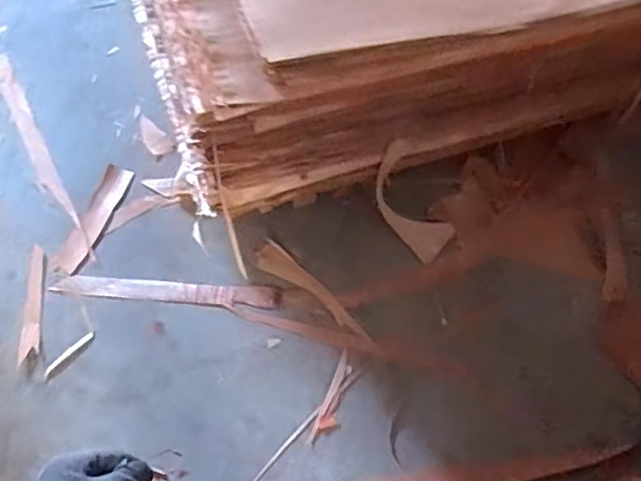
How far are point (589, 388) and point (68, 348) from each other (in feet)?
3.739

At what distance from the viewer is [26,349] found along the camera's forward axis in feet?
4.033

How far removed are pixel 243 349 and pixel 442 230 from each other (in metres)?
0.534

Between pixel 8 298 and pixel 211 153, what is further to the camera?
pixel 8 298

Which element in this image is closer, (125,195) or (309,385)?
(309,385)

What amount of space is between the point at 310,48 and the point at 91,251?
721 millimetres

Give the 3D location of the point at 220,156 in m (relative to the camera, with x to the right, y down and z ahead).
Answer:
(-0.186, -0.157, 1.064)

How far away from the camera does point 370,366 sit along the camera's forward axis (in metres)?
1.239

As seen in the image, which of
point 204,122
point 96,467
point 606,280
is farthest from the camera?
point 606,280

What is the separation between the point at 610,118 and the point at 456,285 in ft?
1.897

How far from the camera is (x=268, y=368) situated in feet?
4.092

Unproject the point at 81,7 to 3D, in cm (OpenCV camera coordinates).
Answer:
(-68.2, -66.5, 163.1)

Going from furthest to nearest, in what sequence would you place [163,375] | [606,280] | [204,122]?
1. [606,280]
2. [163,375]
3. [204,122]

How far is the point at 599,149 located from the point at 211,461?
1170 millimetres

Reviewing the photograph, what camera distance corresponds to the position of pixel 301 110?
1.026 metres

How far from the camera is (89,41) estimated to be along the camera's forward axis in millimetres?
1553

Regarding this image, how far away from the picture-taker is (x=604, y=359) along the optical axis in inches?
49.72

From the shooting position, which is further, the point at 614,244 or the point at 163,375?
the point at 614,244

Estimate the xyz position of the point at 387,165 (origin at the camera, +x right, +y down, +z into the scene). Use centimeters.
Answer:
(15.0, -16.6, 127.0)

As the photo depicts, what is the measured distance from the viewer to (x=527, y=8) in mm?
1035

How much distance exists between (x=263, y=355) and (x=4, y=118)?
0.913 meters

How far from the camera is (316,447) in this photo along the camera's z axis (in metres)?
1.191

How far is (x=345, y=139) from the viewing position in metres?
1.139
